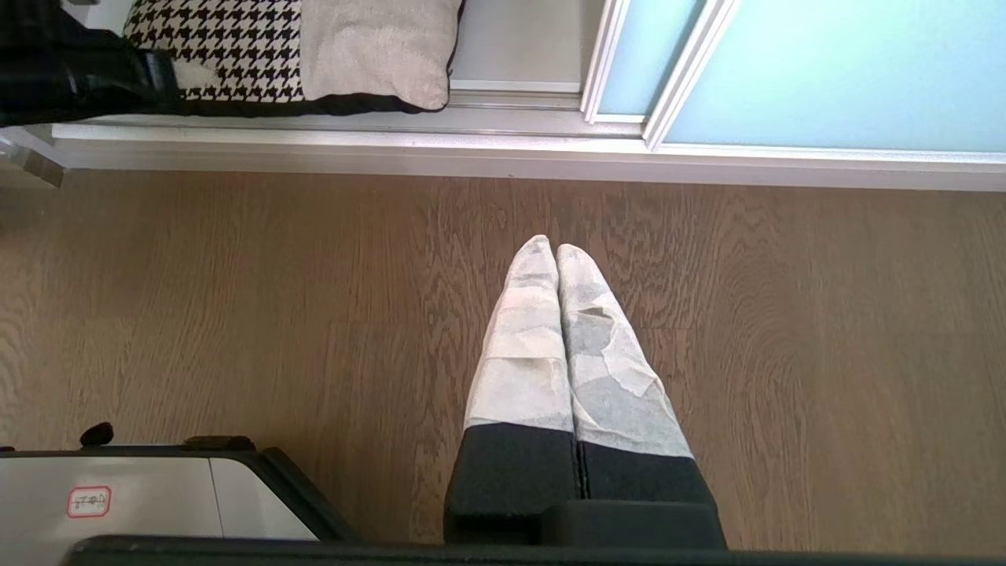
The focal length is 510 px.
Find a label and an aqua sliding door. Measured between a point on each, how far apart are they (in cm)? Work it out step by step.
Label: at (89, 500), depth ≈ 42.0 cm
Aqua sliding door: at (825, 70), depth ≈ 55.7 cm
Offset across the image ≈ 82.1 cm
Depth offset = 55.7 - 42.0 = 13.7 cm
Total distance = √(offset across the image² + depth offset²) = √(82.1² + 13.7²) = 83.2 cm
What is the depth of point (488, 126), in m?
0.731
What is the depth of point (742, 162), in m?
0.739
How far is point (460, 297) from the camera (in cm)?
74.7
